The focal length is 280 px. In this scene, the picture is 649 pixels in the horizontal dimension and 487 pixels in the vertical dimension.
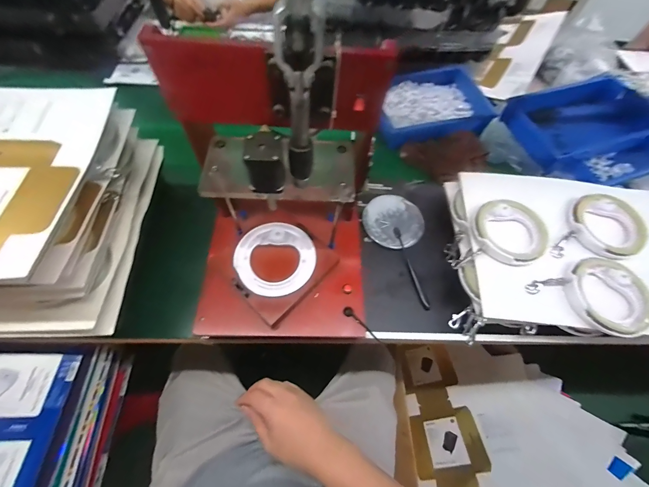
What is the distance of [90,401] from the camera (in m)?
0.499

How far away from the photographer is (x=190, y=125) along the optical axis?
1.227ft

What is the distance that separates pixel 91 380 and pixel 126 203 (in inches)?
12.63

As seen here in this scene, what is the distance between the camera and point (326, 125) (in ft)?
1.136

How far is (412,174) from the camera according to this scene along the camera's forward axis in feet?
2.282

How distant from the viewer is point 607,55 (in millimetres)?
812

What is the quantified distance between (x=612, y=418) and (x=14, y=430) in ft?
5.997

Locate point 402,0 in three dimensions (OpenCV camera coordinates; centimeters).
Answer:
(18.3, -57.2, 66.5)

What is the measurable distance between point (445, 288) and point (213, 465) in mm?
518

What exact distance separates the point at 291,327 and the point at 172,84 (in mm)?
372

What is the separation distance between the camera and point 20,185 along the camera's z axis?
1.184ft

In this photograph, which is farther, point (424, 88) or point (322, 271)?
point (424, 88)

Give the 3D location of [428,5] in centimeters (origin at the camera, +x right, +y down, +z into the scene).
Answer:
(24.5, -56.3, 66.9)

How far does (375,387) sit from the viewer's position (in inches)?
27.19

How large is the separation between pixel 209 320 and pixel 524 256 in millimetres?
551

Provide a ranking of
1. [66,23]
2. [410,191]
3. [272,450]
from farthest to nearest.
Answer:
[66,23], [410,191], [272,450]

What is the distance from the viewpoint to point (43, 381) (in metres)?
0.457

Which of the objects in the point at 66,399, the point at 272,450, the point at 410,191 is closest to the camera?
the point at 272,450

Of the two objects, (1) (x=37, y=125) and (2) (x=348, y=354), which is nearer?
(1) (x=37, y=125)

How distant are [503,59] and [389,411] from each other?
3.707ft

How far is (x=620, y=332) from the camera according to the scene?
44.7cm

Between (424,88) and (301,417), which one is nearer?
(301,417)

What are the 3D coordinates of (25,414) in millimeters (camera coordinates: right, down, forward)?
(-460, 262, 434)
